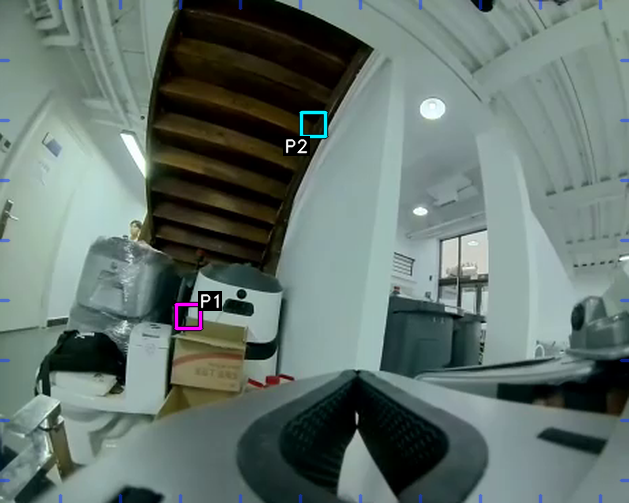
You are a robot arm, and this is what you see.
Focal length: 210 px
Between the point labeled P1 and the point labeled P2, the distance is 152 centimetres.
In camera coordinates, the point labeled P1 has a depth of 105 centimetres.
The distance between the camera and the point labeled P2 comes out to 146 centimetres.
